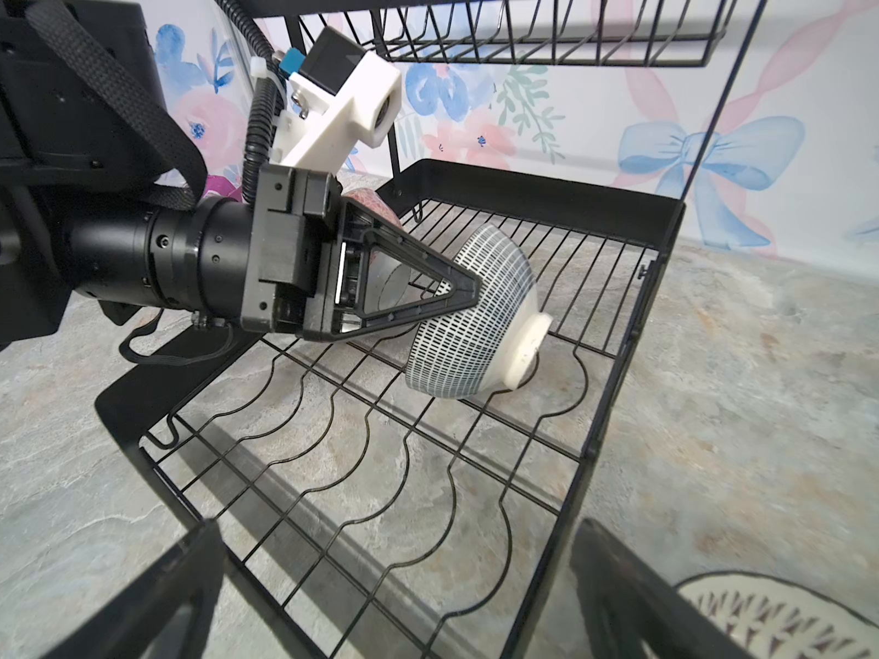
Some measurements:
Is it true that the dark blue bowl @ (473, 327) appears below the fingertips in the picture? No.
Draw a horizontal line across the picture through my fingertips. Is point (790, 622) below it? Yes.
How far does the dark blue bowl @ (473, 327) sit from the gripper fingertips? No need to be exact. ~12 cm.
